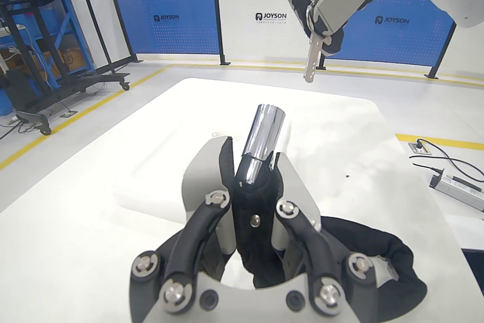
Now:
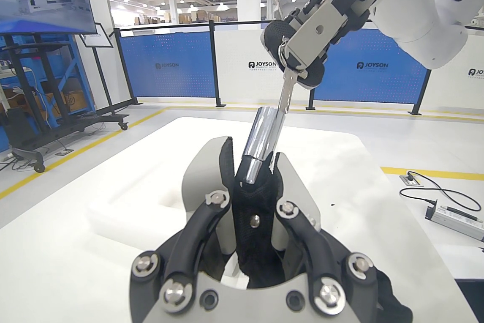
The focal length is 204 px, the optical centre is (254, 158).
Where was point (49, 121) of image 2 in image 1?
[49, 82]
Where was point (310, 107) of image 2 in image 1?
[320, 66]
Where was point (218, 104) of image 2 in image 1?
[223, 62]
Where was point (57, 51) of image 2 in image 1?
[50, 5]
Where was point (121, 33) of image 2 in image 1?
out of view
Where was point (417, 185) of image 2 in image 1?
[426, 153]
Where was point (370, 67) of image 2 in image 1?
[389, 22]
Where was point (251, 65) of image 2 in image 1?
[258, 17]
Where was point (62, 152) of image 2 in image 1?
[66, 114]
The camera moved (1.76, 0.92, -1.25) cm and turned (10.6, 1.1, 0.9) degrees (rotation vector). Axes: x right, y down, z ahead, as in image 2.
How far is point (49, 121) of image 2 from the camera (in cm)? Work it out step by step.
In image 1: (49, 82)
Lens distortion: too large to triangulate
Depth by eye ≈ 204.6 cm
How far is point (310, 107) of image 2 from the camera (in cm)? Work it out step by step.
In image 1: (320, 66)
Lens distortion: small
With the camera's turn undone = (320, 66) rotated by (-10.6, -1.1, -0.9) degrees = (311, 108)
Shift in x = 311 - 310 = 1 px, too small to triangulate
Depth by eye ≈ 297.1 cm
